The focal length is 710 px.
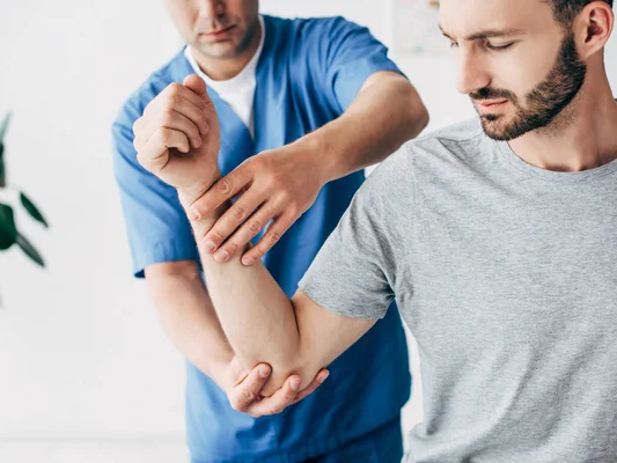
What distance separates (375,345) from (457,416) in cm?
38

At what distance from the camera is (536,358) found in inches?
39.7

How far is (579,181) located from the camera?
1.02m

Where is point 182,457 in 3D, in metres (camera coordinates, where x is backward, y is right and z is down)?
(-2.81, -0.50, 0.90)

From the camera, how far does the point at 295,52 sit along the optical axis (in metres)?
1.45

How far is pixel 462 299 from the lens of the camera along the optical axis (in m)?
1.04

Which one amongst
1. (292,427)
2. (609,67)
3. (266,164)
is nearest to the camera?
(266,164)

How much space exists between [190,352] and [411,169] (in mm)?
562

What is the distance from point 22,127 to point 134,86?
48 centimetres

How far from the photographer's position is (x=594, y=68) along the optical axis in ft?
3.47

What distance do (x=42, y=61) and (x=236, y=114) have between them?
159 cm

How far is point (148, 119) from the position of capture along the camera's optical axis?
3.05ft

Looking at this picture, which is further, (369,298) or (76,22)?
(76,22)

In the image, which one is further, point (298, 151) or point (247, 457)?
point (247, 457)

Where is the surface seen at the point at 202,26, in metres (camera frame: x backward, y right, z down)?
(-1.33, -0.20, -0.38)

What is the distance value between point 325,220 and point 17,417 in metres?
2.17

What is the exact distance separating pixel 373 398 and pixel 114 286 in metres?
1.64

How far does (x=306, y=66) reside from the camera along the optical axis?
56.4 inches

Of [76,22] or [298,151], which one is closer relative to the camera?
[298,151]

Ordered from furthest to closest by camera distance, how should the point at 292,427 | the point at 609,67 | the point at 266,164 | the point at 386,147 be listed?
the point at 609,67 → the point at 292,427 → the point at 386,147 → the point at 266,164

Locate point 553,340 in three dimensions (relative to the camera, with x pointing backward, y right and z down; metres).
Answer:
(-1.00, 0.35, 0.15)

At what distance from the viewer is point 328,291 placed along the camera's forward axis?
43.9 inches

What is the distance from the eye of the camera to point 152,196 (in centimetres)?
144
